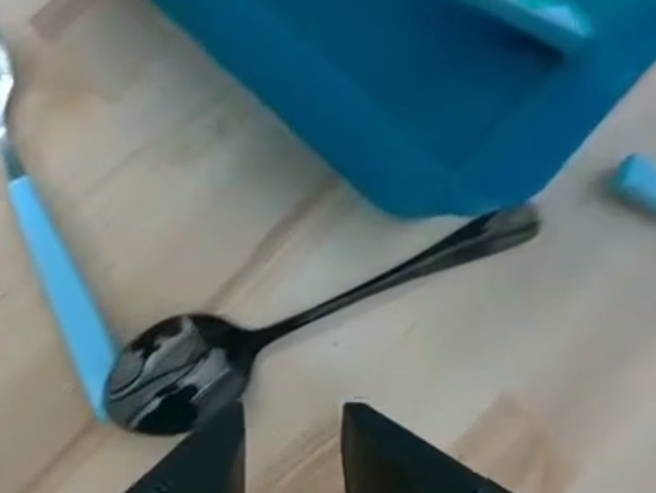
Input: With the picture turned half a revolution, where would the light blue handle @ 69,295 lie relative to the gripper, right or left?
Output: Right
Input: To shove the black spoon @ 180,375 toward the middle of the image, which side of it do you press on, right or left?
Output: Left
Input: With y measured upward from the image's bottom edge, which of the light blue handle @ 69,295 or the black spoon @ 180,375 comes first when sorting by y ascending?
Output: The black spoon
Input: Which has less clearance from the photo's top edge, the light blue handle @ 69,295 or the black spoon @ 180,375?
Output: The light blue handle
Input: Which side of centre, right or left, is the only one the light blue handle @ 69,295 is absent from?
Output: Right
